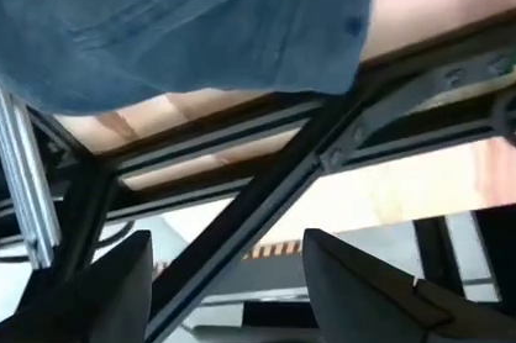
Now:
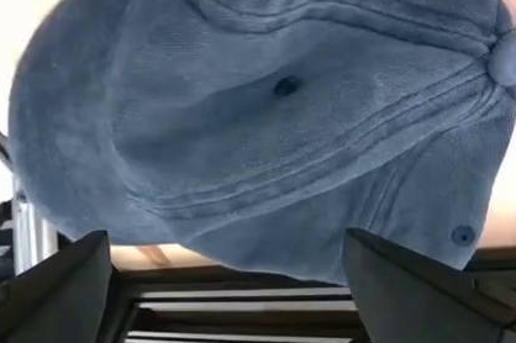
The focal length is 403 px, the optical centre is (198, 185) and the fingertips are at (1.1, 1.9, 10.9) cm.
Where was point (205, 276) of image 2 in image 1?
[167, 139]
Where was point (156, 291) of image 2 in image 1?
[126, 161]
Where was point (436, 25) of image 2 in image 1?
out of view
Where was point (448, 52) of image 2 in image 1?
out of view
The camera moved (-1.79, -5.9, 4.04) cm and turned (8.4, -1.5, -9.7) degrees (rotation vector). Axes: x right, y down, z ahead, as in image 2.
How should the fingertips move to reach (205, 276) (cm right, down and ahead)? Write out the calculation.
Match in image 1: (167, 139)
Lens distortion: small
Without the rotation = (167, 139) rotated by (-8.4, 1.5, 9.7) degrees = (181, 194)
Parallax in y = 194 - 276 = -82 px
Pixels from centre = 194 - 185 = 9 px
Depth = (focal length * move down - pixels from centre * move ahead) / parallax = (403 * (-5.9) - 9 * 4.04) / (-82) = (-2377.7 - 36.36) / (-82) = -2414.06 / (-82) = 29.4 cm
Right of the camera = (x - centre x) * depth / focal length = (205 - 198) * 29.4 / 403 = 0.5 cm
Down from the camera = (y - centre y) * depth / focal length = (276 - 185) * 29.4 / 403 = 6.6 cm
From the fingertips = (right, down, depth) - fingertips = (0.5, 6.6, 29.4) - (1.1, 1.9, 10.9) = (-0.6, 4.7, 18.5) cm
Would closing now pinch that exact spot? no
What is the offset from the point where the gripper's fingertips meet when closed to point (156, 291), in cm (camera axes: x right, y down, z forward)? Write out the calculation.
Match in image 1: (126, 161)
Lens distortion: small
Without the rotation = (126, 161) rotated by (-8.4, 1.5, 9.7) degrees = (137, 209)
Parallax in y = 209 - 291 = -82 px
Pixels from centre = 209 - 185 = 24 px
Depth = (focal length * move down - pixels from centre * move ahead) / parallax = (403 * (-5.9) - 24 * 4.04) / (-82) = (-2377.7 - 96.96) / (-82) = -2474.66 / (-82) = 30.2 cm
Right of the camera = (x - centre x) * depth / focal length = (156 - 198) * 30.2 / 403 = -3.1 cm
Down from the camera = (y - centre y) * depth / focal length = (291 - 185) * 30.2 / 403 = 7.9 cm
From the fingertips = (right, down, depth) - fingertips = (-3.1, 7.9, 30.2) - (1.1, 1.9, 10.9) = (-4.2, 6.0, 19.3) cm
Would closing now pinch that exact spot? no
